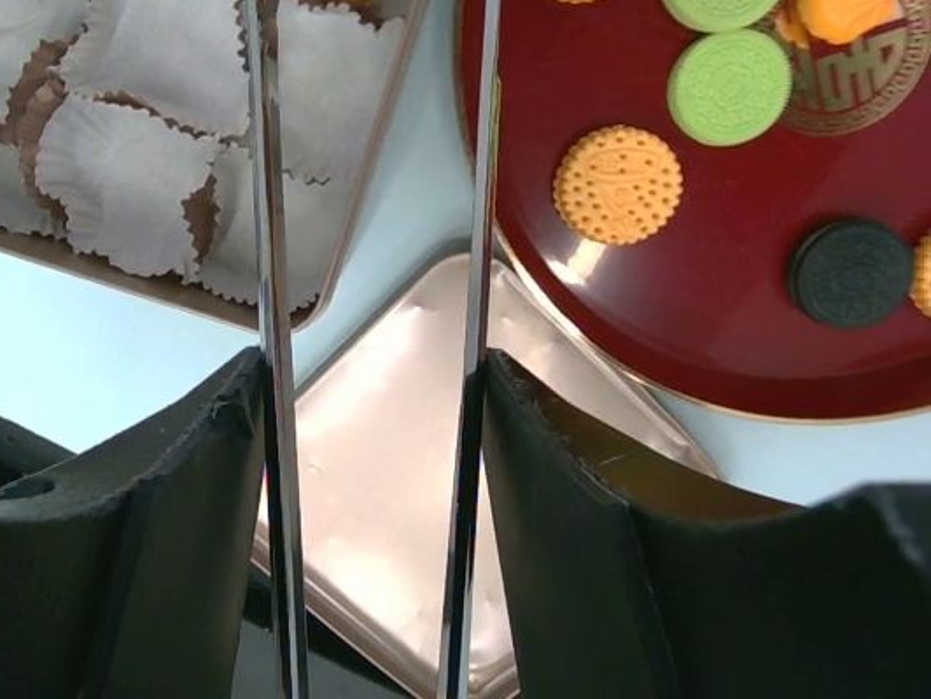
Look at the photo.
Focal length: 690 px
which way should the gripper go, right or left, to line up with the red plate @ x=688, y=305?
Right
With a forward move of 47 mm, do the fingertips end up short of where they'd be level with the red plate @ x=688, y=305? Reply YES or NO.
YES
